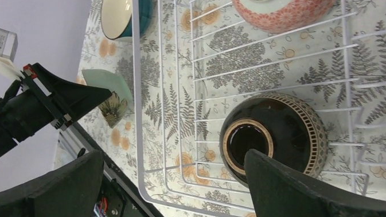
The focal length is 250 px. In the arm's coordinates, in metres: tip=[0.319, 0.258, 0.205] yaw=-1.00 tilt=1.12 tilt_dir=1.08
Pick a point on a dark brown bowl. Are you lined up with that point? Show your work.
Dark brown bowl: pixel (297, 128)
Spot straight below the gripper: (296, 142)
Offset right in the picture: about 0.024 m
Offset up in the picture: about 0.017 m
Picture right, in the arm's axes = (cos(yaw), sin(yaw)) = (cos(-1.00), sin(-1.00)) = (0.540, -0.841)
Picture up, in the arm's axes = (-sin(yaw), cos(yaw)) = (0.841, 0.540)
Move = offset right * picture right + offset up * picture up = 0.024 * (0.540, -0.841) + 0.017 * (0.841, 0.540) = (0.027, -0.011) m
New position = tip + move = (0.319, 0.258) + (0.027, -0.011) = (0.346, 0.247) m
Length of the move = sqrt(0.027^2 + (-0.011)^2) = 0.029 m
Lined up (within 0.02 m)? 0.029 >= 0.02, so no
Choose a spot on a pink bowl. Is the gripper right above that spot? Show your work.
Pink bowl: pixel (285, 7)
Spot straight below the gripper: (296, 142)
Offset right in the picture: about 0.017 m (measured in the arm's xy plane; from this camera angle, the point appears left of the landing spot)
Offset up in the picture: about 0.129 m
Picture right, in the arm's axes = (cos(yaw), sin(yaw)) = (cos(-1.00), sin(-1.00)) = (0.540, -0.841)
Picture up, in the arm's axes = (-sin(yaw), cos(yaw)) = (0.841, 0.540)
Move = offset right * picture right + offset up * picture up = 0.017 * (0.540, -0.841) + 0.129 * (0.841, 0.540) = (0.118, 0.055) m
New position = tip + move = (0.319, 0.258) + (0.118, 0.055) = (0.437, 0.313) m
Length of the move = sqrt(0.118^2 + 0.055^2) = 0.130 m
Lined up (within 0.02 m)? 0.130 >= 0.02, so no
